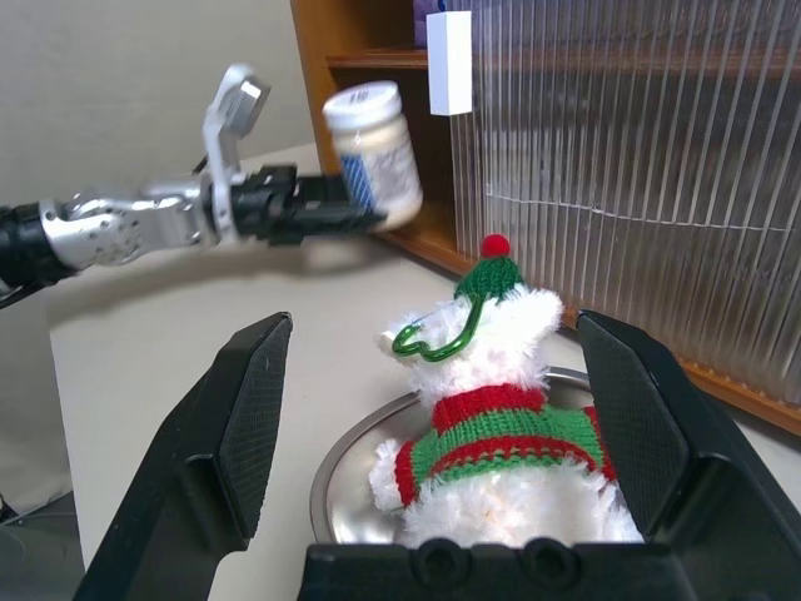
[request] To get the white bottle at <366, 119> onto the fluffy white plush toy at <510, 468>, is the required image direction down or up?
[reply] down
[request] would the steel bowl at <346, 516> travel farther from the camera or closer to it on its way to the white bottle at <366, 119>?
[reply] farther
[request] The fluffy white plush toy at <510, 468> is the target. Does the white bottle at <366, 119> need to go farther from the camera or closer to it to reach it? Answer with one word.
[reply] closer
